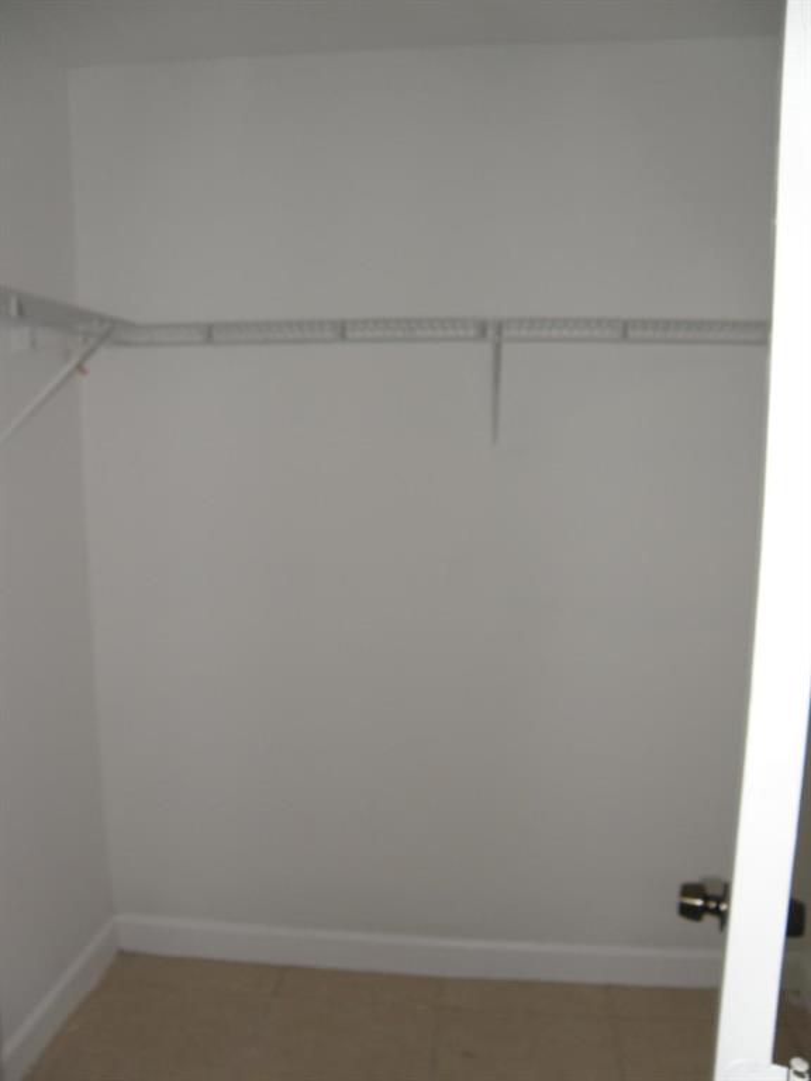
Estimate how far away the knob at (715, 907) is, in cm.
107.7
